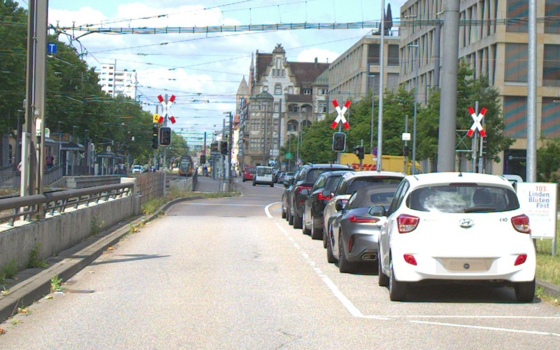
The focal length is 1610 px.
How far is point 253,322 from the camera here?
53.5 ft

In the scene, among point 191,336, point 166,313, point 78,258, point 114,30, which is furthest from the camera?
point 114,30

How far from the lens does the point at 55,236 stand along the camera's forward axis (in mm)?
23632

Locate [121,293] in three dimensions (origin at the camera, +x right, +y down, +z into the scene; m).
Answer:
(-1.98, 1.48, 20.19)

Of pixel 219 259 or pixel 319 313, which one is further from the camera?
pixel 219 259

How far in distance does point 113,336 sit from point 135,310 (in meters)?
2.86

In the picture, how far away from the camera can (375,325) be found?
1607 centimetres

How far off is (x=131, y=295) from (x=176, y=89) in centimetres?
4939

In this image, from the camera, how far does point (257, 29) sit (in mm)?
58761

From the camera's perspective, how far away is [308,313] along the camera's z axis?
56.6ft

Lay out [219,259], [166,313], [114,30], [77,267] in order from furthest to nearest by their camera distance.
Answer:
1. [114,30]
2. [219,259]
3. [77,267]
4. [166,313]

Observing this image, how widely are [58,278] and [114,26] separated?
38929mm

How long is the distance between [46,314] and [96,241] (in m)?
12.8

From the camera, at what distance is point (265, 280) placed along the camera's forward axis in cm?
2261

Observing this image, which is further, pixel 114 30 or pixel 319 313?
pixel 114 30

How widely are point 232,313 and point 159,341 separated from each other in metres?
3.00

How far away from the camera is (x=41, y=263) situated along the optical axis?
867 inches

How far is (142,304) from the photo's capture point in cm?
1856

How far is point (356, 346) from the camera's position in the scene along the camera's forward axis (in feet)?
46.5

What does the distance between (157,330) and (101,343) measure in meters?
1.24

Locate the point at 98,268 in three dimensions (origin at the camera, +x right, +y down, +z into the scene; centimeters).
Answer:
(-279, 143, 2476)

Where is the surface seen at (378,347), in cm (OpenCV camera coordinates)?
(87, 150, 1414)

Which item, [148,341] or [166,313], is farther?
[166,313]
